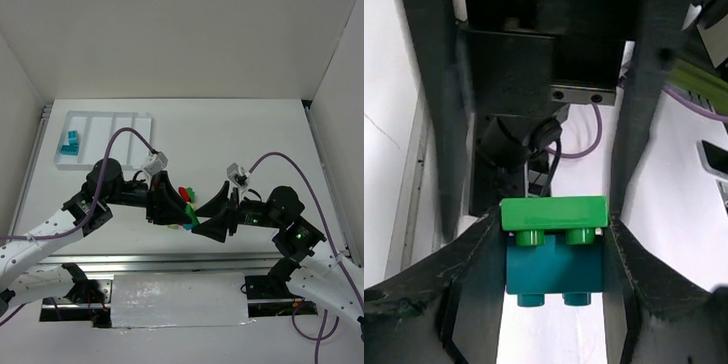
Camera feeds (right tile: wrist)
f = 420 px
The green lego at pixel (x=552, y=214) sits 2.4 centimetres from the gripper's fingertips.
